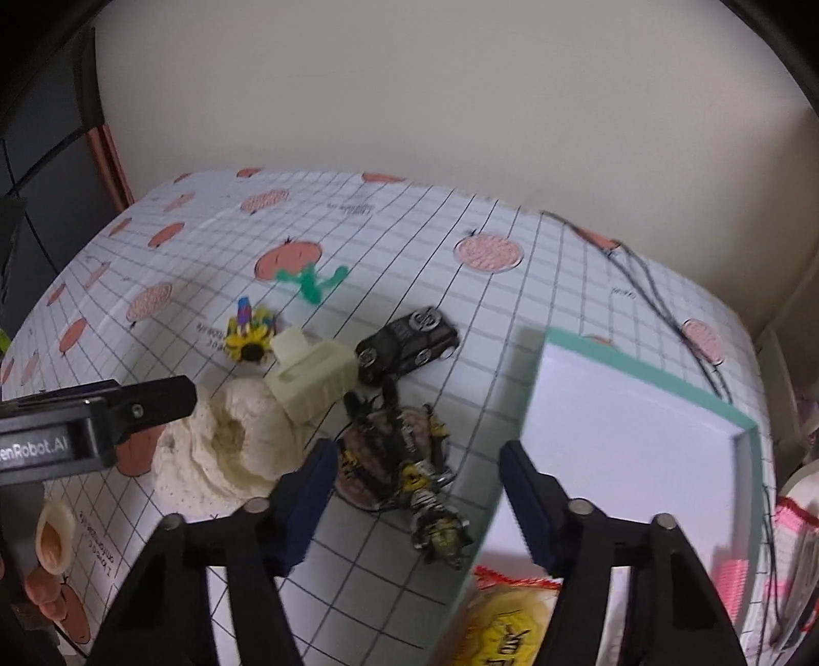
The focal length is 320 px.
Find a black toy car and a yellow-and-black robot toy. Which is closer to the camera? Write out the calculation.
Black toy car: at (407, 341), depth ~ 19.0 cm
Yellow-and-black robot toy: at (410, 461), depth ~ 14.6 cm
Compare the depths: 14.6 < 19.0
Answer: yellow-and-black robot toy
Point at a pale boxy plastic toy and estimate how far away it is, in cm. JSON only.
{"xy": [313, 379], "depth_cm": 17.0}
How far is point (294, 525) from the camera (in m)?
0.072
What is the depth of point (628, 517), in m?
0.144
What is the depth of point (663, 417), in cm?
18.1
